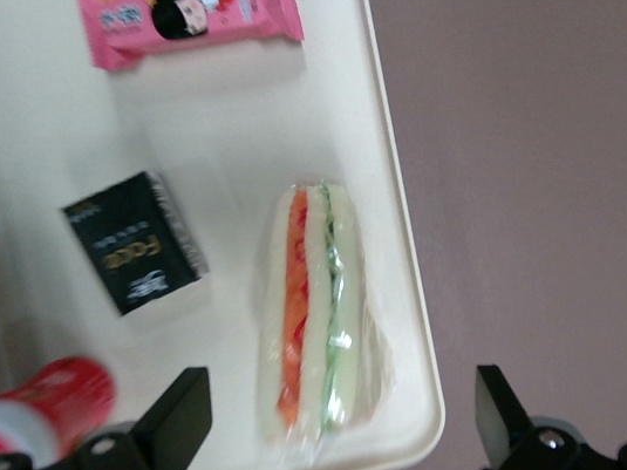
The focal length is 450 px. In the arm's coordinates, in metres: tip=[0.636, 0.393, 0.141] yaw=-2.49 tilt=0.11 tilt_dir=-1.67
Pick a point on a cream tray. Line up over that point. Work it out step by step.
Cream tray: pixel (254, 109)
Where the gripper would land: (346, 303)
Error right in the image ≈ -0.056 m
Error up in the image ≈ 0.116 m
Image right, in the arm's axes = (cos(yaw), sin(yaw)) = (cos(-2.49), sin(-2.49)) = (-0.795, -0.606)
Image up, in the arm's axes = (-sin(yaw), cos(yaw)) = (0.606, -0.795)
Move = error right * image right + error up * image up = -0.056 * (-0.795, -0.606) + 0.116 * (0.606, -0.795) = (0.115, -0.058) m
Goal = tip + move = (0.636, 0.393) + (0.115, -0.058) = (0.751, 0.335) m
Distance to move = sqrt(0.115^2 + (-0.058)^2) = 0.129 m
Lined up before moving (within 0.02 m)? 0.129 >= 0.02, so no
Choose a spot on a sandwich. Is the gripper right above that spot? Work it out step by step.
Sandwich: pixel (313, 314)
Where the gripper would land: (346, 303)
Error right in the image ≈ -0.018 m
Error up in the image ≈ -0.004 m
Image right, in the arm's axes = (cos(yaw), sin(yaw)) = (cos(-2.49), sin(-2.49)) = (-0.795, -0.606)
Image up, in the arm's axes = (-sin(yaw), cos(yaw)) = (0.606, -0.795)
Move = error right * image right + error up * image up = -0.018 * (-0.795, -0.606) + (-0.004) * (0.606, -0.795) = (0.012, 0.014) m
Goal = tip + move = (0.636, 0.393) + (0.012, 0.014) = (0.648, 0.407) m
Distance to move = sqrt(0.012^2 + 0.014^2) = 0.018 m
Lined up (within 0.02 m)? 0.018 < 0.02, so yes
